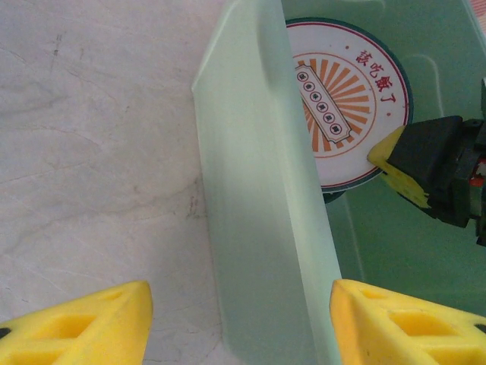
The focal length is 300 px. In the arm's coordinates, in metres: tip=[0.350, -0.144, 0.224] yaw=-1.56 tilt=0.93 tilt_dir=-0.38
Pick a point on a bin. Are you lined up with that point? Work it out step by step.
Bin: pixel (279, 243)
Spot straight below the gripper: (135, 299)
Gap right in the picture ≈ 0.047 m
Gap up in the picture ≈ 0.027 m
Picture right, in the arm's axes = (cos(yaw), sin(yaw)) = (cos(-1.56), sin(-1.56)) = (0.011, -1.000)
Picture up, in the arm's axes = (-sin(yaw), cos(yaw)) = (1.000, 0.011)
Move = gap right * picture right + gap up * picture up = 0.047 * (0.011, -1.000) + 0.027 * (1.000, 0.011) = (0.028, -0.047) m
New position = tip + move = (0.350, -0.144) + (0.028, -0.047) = (0.378, -0.191) m
Distance to move = sqrt(0.028^2 + (-0.047)^2) = 0.055 m
Lined up (within 0.02 m)? 0.055 >= 0.02, so no
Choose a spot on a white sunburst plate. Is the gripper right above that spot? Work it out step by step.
White sunburst plate: pixel (351, 81)
Spot straight below the gripper: (135, 299)
Gap right in the picture ≈ 0.149 m
Gap up in the picture ≈ 0.186 m
Picture right, in the arm's axes = (cos(yaw), sin(yaw)) = (cos(-1.56), sin(-1.56)) = (0.011, -1.000)
Picture up, in the arm's axes = (-sin(yaw), cos(yaw)) = (1.000, 0.011)
Move = gap right * picture right + gap up * picture up = 0.149 * (0.011, -1.000) + 0.186 * (1.000, 0.011) = (0.188, -0.147) m
New position = tip + move = (0.350, -0.144) + (0.188, -0.147) = (0.538, -0.291) m
Distance to move = sqrt(0.188^2 + (-0.147)^2) = 0.239 m
Lined up (within 0.02 m)? 0.239 >= 0.02, so no
